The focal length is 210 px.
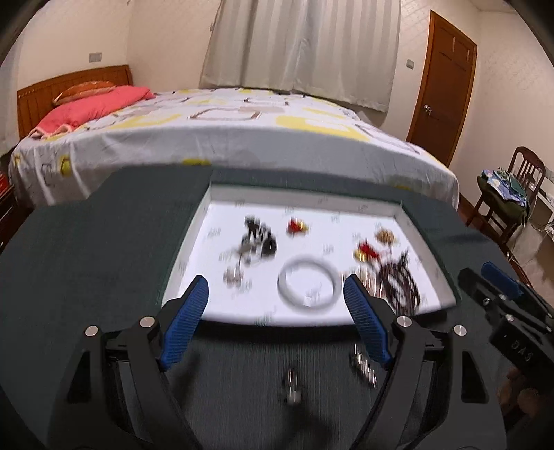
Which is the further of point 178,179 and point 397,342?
point 178,179

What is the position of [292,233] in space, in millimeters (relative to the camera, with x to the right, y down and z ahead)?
(21, 12, 290)

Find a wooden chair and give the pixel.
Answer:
(512,204)

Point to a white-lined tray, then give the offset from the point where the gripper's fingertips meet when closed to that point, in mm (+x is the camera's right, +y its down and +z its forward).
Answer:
[222, 193], offset (-83, -81, 187)

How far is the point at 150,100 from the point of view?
3.533 feet

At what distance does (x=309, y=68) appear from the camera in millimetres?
1422

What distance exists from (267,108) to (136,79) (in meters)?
1.763

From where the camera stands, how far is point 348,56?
1.314m

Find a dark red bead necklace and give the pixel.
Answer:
(398, 282)

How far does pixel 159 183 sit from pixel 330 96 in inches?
66.83

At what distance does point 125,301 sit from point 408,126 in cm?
246.6

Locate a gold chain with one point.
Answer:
[387,236]

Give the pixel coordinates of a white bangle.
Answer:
(307, 284)

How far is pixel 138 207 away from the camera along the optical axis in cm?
29.9

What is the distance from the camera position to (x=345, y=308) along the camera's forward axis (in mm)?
205

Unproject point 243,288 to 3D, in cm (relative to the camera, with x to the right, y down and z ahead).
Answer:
(-3.4, 6.7, 21.2)

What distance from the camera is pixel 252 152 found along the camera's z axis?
0.495 metres

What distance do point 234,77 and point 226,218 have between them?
1.735 meters

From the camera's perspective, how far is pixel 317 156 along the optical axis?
0.501 m

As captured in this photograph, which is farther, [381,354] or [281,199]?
[281,199]

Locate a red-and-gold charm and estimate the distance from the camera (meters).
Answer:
(297, 226), 0.291 meters

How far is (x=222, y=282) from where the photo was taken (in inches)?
8.45
